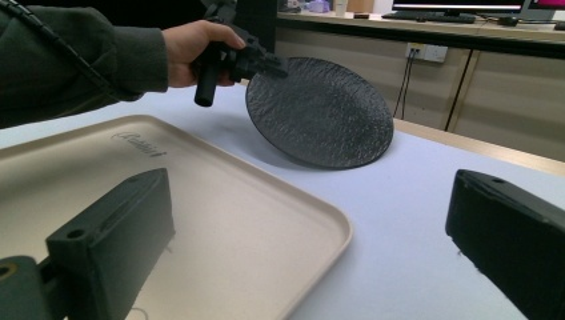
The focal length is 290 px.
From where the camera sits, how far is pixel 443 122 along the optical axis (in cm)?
146.2

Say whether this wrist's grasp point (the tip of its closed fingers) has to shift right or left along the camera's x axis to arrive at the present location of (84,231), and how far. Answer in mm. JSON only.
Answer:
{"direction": "left", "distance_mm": 48}

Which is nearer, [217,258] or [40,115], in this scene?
[217,258]

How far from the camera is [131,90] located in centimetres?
33.0

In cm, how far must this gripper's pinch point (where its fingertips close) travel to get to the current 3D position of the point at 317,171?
23.0

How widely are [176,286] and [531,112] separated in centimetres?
156.3

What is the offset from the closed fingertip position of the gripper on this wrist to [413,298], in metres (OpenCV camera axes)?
(0.083, 0.089, 0.087)

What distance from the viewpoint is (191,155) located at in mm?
357

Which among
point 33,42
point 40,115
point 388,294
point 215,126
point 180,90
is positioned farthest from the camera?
point 180,90

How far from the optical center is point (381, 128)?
404mm

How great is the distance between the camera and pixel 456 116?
1.420 meters

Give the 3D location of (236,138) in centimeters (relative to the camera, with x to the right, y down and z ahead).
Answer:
(-6.4, -3.1, 41.1)

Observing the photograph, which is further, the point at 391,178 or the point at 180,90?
the point at 180,90

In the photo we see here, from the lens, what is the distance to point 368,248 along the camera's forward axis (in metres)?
0.239

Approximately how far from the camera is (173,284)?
0.205m

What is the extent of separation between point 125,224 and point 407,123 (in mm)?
540

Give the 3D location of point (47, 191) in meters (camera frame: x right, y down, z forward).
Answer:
(-0.240, 0.032, 0.294)

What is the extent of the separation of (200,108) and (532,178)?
1.576 ft

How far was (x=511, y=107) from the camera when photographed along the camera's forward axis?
1.267m

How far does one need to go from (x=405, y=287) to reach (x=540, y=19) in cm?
179.3

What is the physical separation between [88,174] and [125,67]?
0.125 metres

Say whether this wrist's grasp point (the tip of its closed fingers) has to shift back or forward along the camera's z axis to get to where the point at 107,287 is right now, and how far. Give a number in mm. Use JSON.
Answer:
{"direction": "back", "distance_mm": 53}

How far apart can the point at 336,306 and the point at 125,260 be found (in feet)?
0.544

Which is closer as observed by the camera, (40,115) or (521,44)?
(40,115)

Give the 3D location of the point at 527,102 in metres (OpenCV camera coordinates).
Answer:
(1.045, -0.246, 1.226)

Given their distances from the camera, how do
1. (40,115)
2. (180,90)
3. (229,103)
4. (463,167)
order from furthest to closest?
(180,90) > (229,103) > (463,167) > (40,115)

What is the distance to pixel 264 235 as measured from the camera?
0.810 ft
